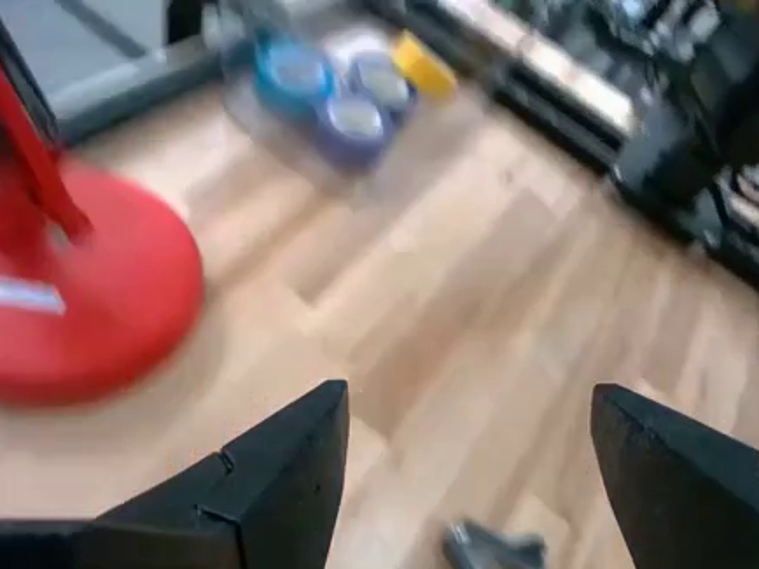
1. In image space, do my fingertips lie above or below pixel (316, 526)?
In the photo, the fingertips are above pixel (316, 526).
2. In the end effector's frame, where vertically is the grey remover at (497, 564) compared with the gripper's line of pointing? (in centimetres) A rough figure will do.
Nudge it 17cm down.
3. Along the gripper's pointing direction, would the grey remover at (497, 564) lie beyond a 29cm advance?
no
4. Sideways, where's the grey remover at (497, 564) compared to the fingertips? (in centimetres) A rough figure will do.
Something like 3cm to the right.
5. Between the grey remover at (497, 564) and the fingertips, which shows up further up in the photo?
The fingertips are further up in the photo.
